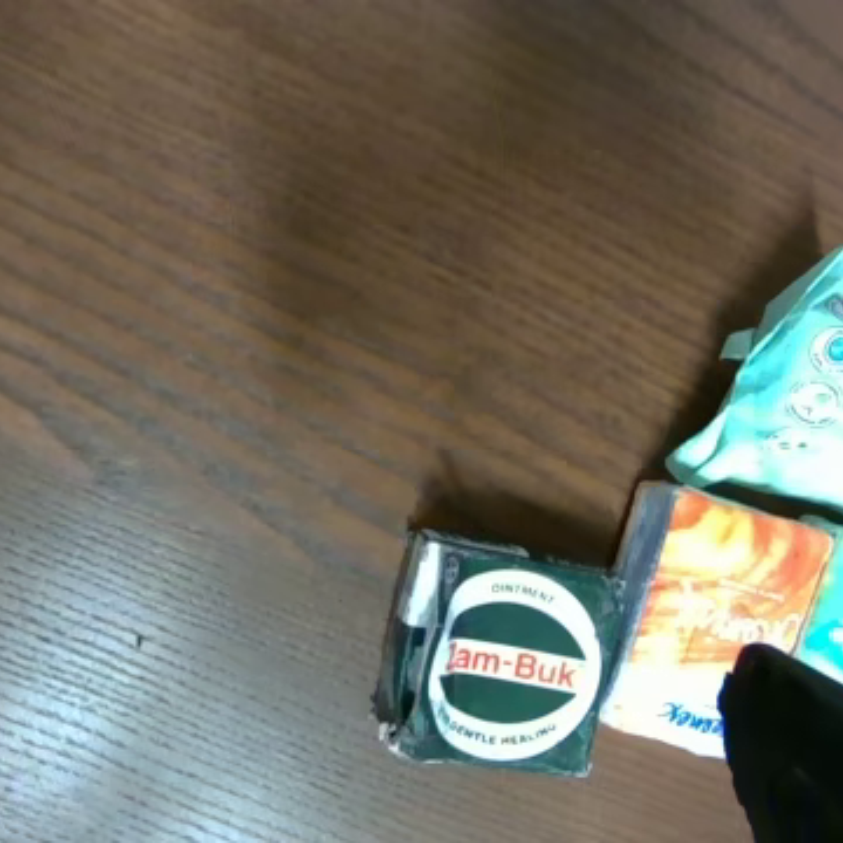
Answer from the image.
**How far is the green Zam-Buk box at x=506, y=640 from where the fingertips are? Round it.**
It measures 13 cm.

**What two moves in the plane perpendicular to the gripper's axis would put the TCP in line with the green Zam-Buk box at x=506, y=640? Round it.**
It's 5 cm to the right and 8 cm down in the gripper's frame.

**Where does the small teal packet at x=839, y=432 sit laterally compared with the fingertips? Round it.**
It's 14 cm to the right.

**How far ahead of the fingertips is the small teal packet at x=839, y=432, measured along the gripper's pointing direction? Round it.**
12 cm more.

